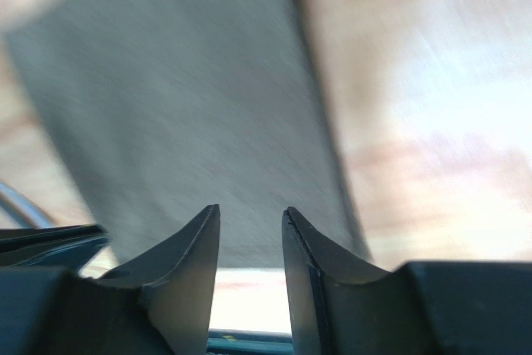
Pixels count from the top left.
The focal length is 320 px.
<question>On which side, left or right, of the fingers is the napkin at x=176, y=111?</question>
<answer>left</answer>
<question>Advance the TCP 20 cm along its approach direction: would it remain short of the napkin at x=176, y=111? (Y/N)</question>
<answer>N</answer>
